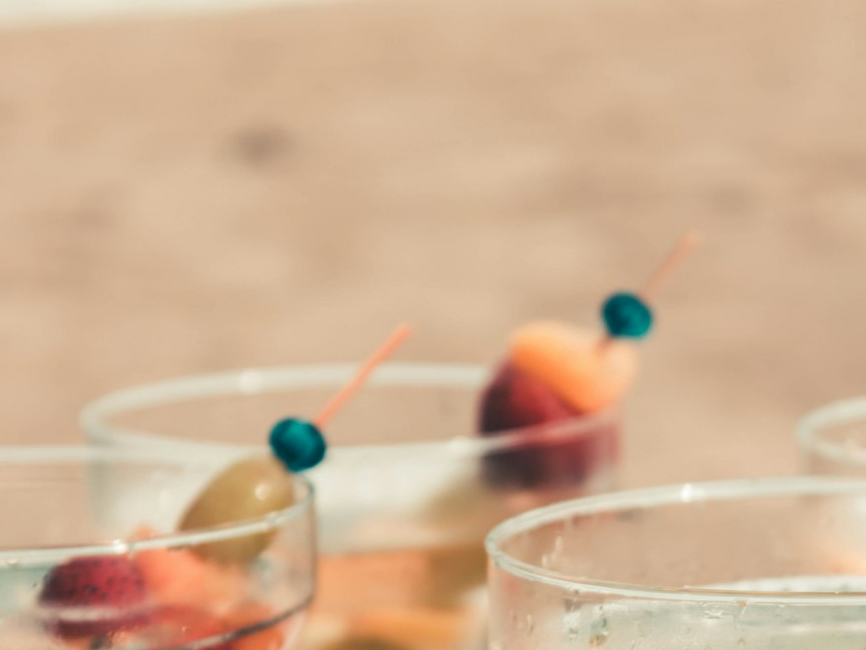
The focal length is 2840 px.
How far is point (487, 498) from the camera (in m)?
0.58
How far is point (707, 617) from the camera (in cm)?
44.0
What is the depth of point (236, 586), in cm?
48.8
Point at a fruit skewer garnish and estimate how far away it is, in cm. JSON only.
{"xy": [182, 589], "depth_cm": 48.4}
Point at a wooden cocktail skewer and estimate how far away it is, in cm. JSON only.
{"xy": [638, 306], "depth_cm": 58.5}
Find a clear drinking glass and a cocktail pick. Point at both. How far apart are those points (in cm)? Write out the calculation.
Clear drinking glass: pixel (383, 484), depth ≈ 58.6 cm
Cocktail pick: pixel (310, 431), depth ≈ 52.2 cm
Gap across the image ≈ 1.6 cm
Depth gap = 58.6 - 52.2 = 6.4 cm
Distance = sqrt(gap across the image^2 + depth gap^2) = sqrt(1.6^2 + 6.4^2) = 6.6 cm
